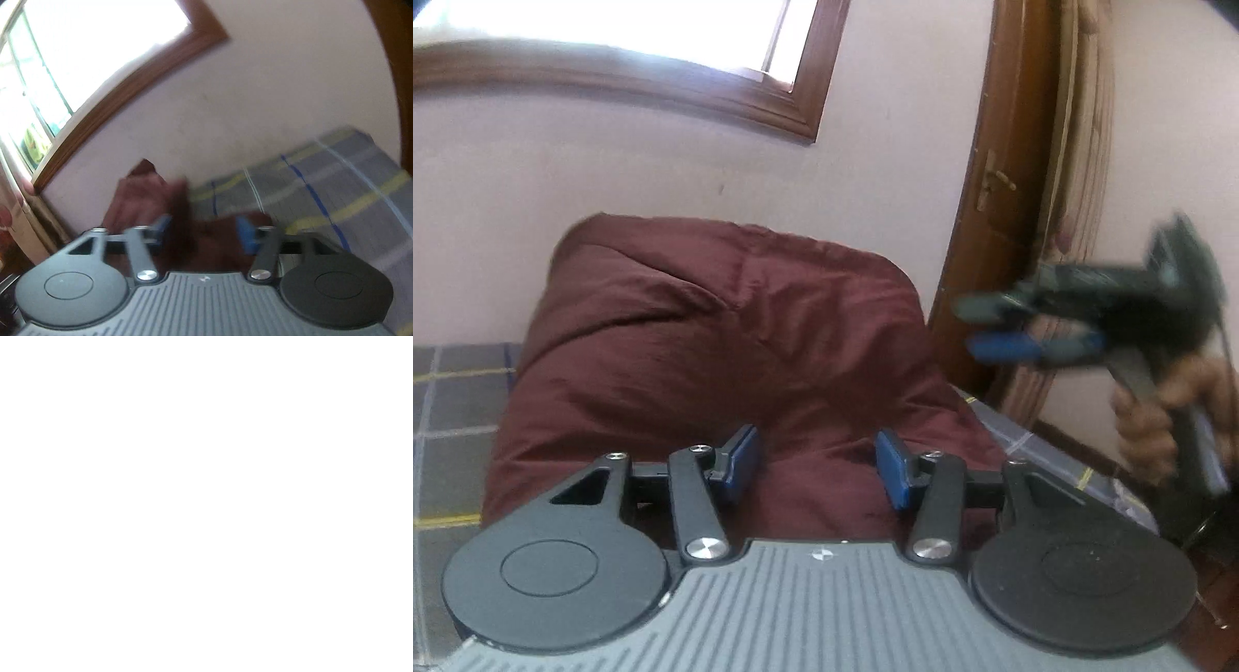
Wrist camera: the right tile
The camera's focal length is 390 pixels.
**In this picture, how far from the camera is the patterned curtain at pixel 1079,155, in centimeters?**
Approximately 101.1 centimeters

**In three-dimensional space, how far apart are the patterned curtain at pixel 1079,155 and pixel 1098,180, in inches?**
Approximately 5.7 inches

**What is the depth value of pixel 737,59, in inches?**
Approximately 17.5 inches

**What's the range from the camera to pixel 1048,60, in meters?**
Approximately 0.917 meters

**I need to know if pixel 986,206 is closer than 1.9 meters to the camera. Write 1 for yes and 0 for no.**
1

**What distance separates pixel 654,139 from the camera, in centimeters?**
Approximately 41.1 centimeters

